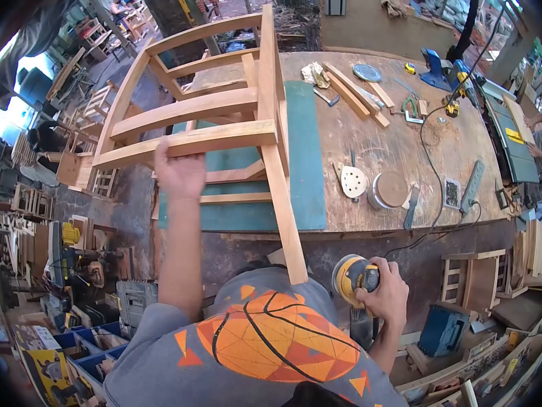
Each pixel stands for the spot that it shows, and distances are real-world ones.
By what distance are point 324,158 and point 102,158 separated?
74.0cm

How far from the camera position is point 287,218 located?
30.6 centimetres

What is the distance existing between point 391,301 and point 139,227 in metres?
2.264

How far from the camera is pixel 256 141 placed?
13.26 inches

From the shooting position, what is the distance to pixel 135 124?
1.184 ft

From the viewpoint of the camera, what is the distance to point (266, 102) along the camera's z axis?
31.0cm

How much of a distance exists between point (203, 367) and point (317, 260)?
1491 millimetres

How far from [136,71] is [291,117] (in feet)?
1.997

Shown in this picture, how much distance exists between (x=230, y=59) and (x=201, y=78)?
59.0 cm

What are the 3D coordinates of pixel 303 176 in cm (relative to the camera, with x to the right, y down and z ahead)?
(11.8, -9.6, 74.4)

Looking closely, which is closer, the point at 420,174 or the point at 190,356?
the point at 190,356

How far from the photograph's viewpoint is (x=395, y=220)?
69.9 cm

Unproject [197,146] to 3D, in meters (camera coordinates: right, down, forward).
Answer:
(-0.132, -0.101, 0.348)

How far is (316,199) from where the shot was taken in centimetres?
71.6

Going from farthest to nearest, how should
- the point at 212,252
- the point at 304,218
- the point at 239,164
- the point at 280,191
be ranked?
1. the point at 212,252
2. the point at 239,164
3. the point at 304,218
4. the point at 280,191

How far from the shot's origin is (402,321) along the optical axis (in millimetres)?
300

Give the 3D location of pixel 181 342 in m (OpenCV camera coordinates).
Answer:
(-0.102, 0.159, 0.183)

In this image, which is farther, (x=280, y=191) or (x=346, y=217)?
(x=346, y=217)

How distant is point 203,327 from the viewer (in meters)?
0.220

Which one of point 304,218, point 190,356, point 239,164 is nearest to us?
point 190,356

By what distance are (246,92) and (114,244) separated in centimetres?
246.0

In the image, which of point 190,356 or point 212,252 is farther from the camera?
point 212,252

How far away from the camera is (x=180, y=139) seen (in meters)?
0.316
